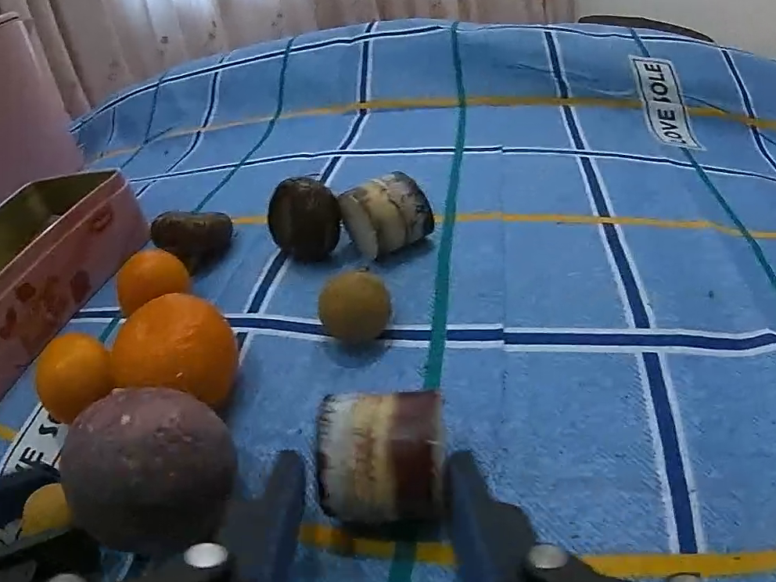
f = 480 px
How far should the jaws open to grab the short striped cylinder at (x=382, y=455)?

30 mm.

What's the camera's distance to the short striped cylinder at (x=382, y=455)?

107 mm.

